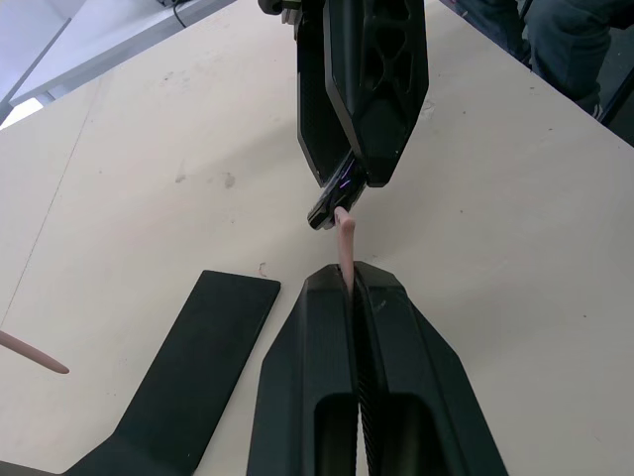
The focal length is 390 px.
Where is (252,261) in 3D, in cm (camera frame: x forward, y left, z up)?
(23.2, 3.6, -1.4)

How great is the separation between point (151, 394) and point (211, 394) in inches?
1.52

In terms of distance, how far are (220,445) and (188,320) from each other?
0.074 meters

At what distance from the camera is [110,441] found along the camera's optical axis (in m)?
0.194

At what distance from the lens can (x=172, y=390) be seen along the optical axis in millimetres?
198

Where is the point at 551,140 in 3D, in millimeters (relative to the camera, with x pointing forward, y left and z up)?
(202, -126, 51)

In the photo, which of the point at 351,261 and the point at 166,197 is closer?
the point at 351,261

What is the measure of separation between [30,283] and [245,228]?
0.213m

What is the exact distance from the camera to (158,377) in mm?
207

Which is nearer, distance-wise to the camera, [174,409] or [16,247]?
[174,409]

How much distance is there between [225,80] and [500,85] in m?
0.286

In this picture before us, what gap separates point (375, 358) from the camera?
63 millimetres

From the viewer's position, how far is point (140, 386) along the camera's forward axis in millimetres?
208

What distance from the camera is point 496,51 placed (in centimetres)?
27.3

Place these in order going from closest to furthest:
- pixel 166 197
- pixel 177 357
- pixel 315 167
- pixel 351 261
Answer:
pixel 351 261
pixel 315 167
pixel 177 357
pixel 166 197

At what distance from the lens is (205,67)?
1.534 feet

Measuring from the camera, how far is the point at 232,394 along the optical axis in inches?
7.26

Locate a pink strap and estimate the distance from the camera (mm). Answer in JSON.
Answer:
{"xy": [344, 236], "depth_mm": 91}
